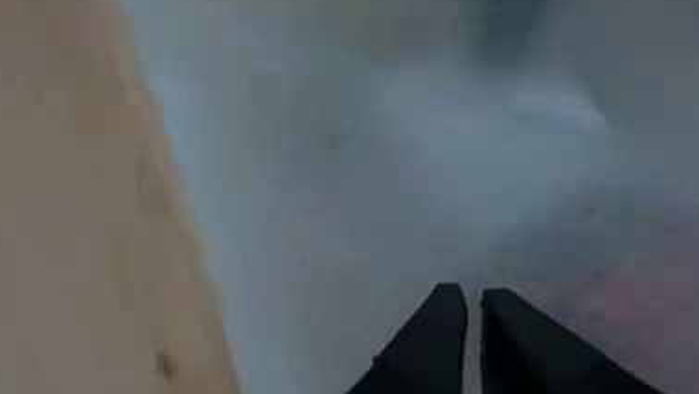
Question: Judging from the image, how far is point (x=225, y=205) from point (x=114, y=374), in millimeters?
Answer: 49 millimeters.

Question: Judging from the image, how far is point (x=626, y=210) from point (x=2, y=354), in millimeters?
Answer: 159 millimeters.

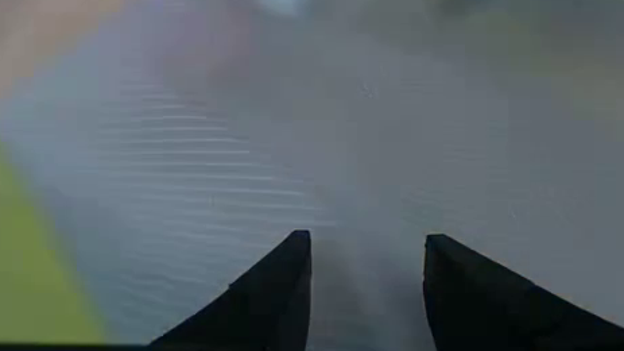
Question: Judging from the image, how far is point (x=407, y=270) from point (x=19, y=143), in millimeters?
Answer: 191 millimeters.

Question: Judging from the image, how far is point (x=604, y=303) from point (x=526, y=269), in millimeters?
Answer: 30 millimeters.

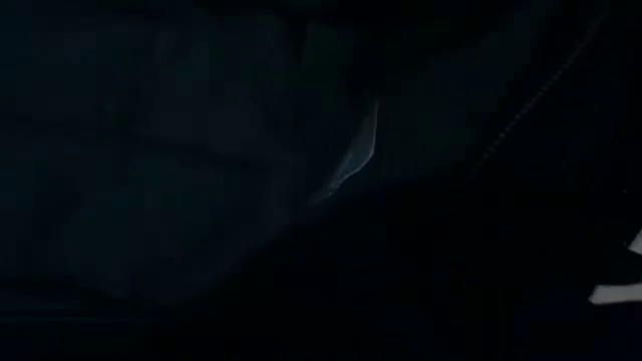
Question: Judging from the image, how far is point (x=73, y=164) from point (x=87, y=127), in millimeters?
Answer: 18 millimeters.

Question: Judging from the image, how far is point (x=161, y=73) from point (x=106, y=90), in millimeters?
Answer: 26 millimeters.

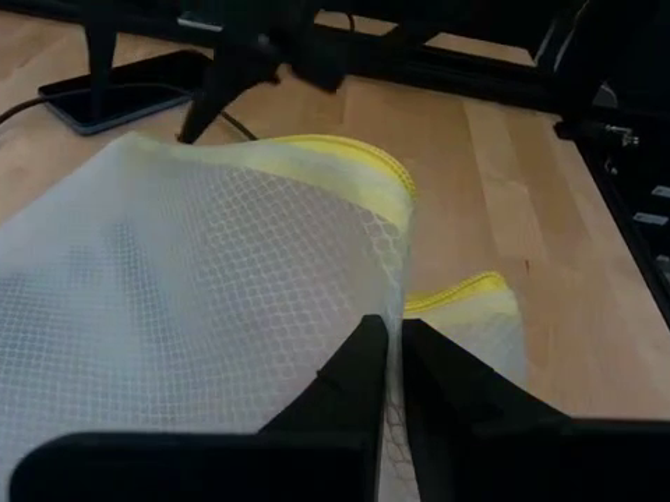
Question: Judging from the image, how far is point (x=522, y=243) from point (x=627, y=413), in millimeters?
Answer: 140 millimeters.

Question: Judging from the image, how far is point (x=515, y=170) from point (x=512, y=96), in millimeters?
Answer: 137 millimeters.

